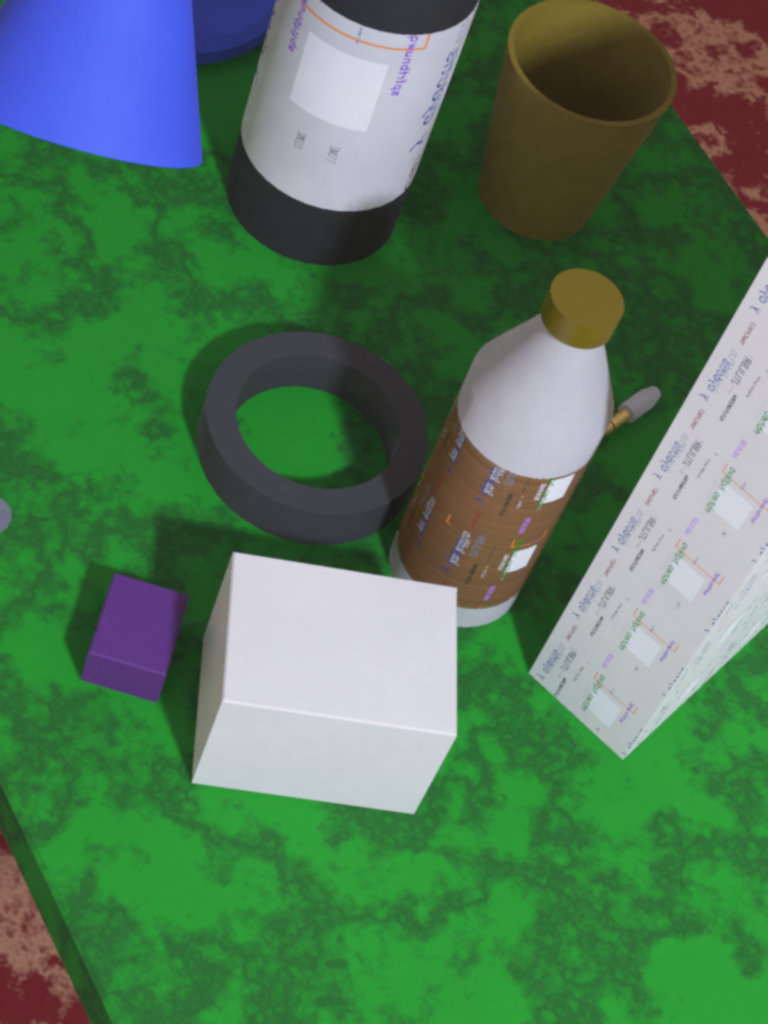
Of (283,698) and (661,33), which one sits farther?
(661,33)

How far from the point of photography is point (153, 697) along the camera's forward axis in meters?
0.952

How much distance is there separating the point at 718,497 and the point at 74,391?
0.322 m

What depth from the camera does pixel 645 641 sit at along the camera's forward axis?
944 mm

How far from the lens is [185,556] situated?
39.45 inches

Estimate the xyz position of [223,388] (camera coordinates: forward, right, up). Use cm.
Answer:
(103.0, -7.3, 5.6)

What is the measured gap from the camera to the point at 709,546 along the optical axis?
88.6 centimetres

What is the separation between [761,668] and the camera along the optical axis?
3.429 feet

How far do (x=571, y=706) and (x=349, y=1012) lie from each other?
0.593 ft

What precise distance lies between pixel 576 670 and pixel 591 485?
0.127m

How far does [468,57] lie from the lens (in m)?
1.235

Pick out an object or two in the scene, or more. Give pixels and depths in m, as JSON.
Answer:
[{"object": "block", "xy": [135, 637], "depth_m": 0.944}, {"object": "plug", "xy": [634, 408], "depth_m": 1.104}]

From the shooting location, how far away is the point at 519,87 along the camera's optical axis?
1.094 meters

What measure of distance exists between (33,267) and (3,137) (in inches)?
3.28

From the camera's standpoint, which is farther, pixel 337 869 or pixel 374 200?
pixel 374 200

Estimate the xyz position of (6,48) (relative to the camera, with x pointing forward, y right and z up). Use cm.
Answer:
(86.0, -14.3, 17.5)

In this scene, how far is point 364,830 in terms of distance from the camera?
0.946 meters

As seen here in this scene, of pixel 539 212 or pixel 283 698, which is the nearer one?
pixel 283 698
